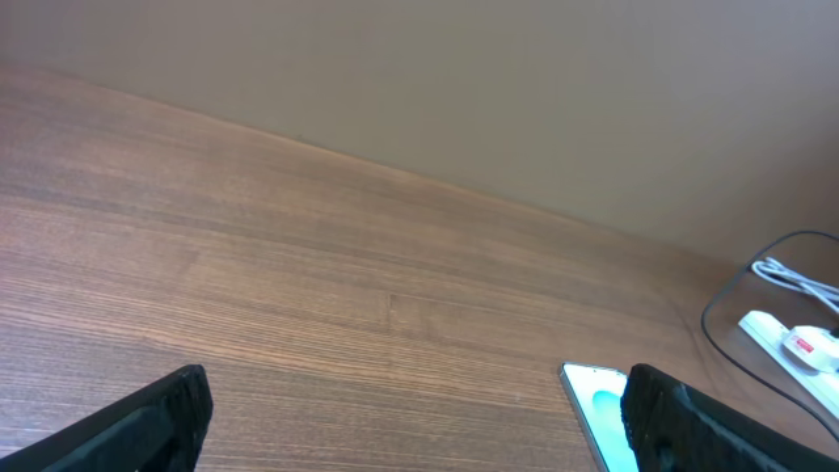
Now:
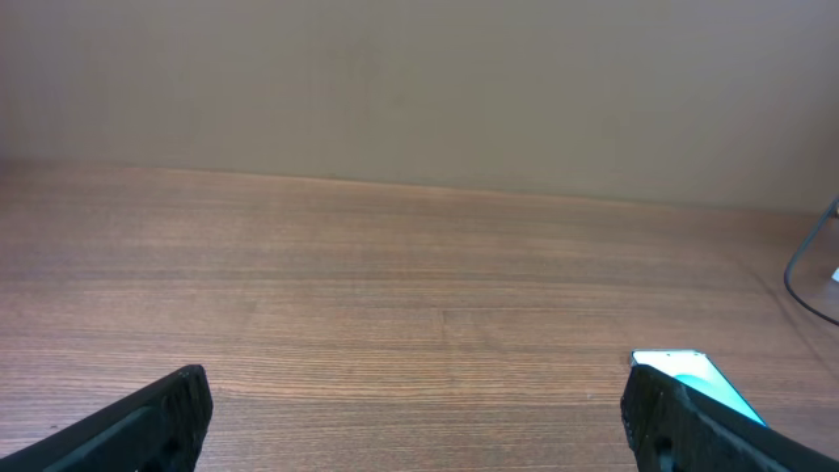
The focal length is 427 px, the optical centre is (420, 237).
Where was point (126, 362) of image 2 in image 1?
[38, 292]
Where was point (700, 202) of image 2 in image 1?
[643, 235]
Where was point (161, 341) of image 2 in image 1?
[84, 276]
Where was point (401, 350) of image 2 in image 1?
[344, 327]
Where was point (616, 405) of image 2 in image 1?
[541, 411]
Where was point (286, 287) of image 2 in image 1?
[232, 243]
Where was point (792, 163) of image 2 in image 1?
[726, 216]
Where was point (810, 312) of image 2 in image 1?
[717, 352]
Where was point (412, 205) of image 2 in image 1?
[375, 184]
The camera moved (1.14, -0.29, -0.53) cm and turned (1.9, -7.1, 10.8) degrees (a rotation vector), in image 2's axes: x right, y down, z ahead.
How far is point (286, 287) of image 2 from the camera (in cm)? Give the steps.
Match in image 1: (232, 243)
Lens distortion: small
With the camera's turn undone = (232, 243) rotated by (-1.9, 7.1, -10.8) degrees = (297, 285)
Parallax in x = 297 − 286 = 11 px
Pixels from centre = 297 − 420 = -123 px
Depth = (focal length × move right − pixels from centre × move ahead) ÷ parallax = (427 × 1.14 − (-123) × (-0.53)) ÷ 11 = (486.78 − 65.19) ÷ 11 = 421.59 ÷ 11 = 38.3 cm
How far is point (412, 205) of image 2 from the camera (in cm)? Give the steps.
Match in image 1: (375, 184)
Lens distortion: small
With the camera's turn undone = (375, 184) rotated by (-1.9, 7.1, -10.8) degrees = (420, 203)
Parallax in x = 420 − 412 = 8 px, too small to triangulate
Depth ≈ 56.7 cm
